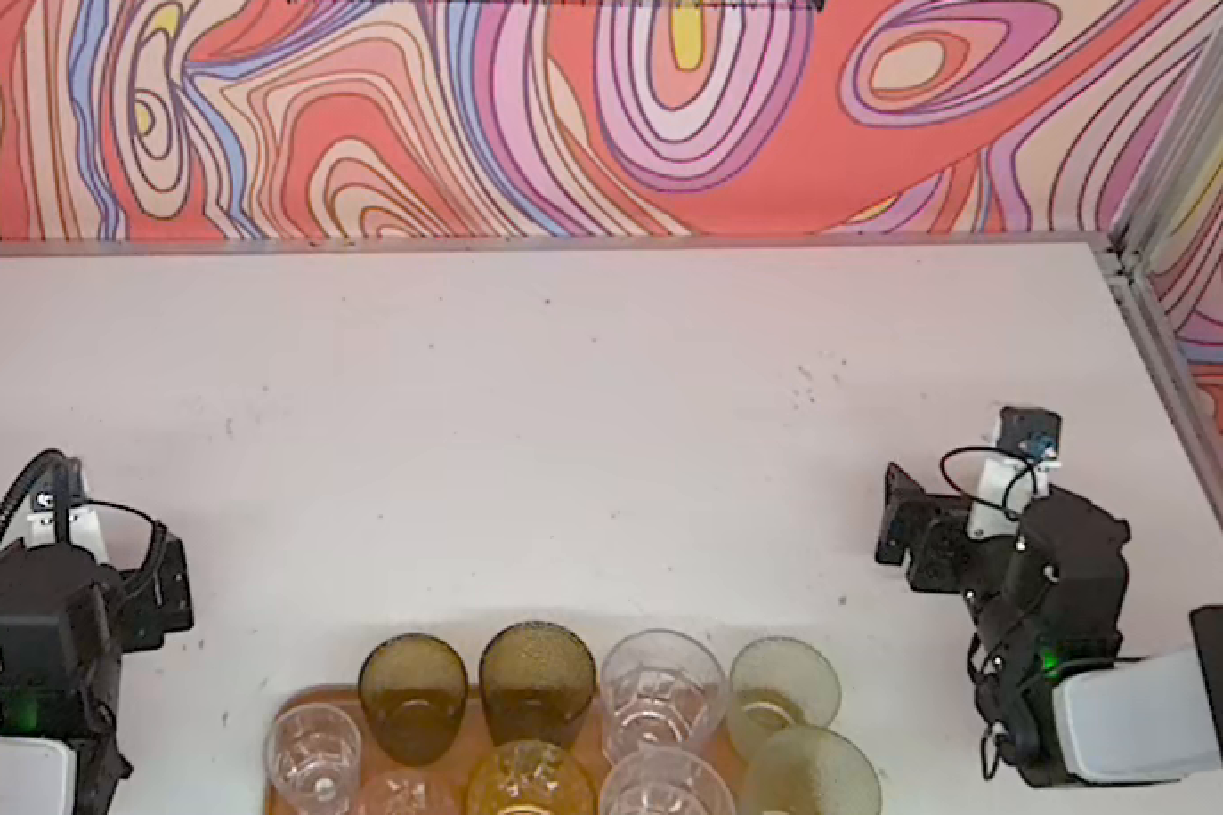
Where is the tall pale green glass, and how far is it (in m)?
(807, 801), 0.876 m
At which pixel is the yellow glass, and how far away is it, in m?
(531, 808), 0.879 m
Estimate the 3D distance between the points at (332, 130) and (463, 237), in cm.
17.6
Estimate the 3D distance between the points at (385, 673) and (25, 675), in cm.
25.5
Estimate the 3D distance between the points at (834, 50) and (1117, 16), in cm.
23.1
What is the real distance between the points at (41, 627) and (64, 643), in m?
0.021
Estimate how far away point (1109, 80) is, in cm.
113.8
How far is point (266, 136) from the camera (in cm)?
117.9
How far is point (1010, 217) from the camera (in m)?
1.269
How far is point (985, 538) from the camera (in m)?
0.871
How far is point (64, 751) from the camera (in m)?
0.687
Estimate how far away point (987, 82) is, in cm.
114.0
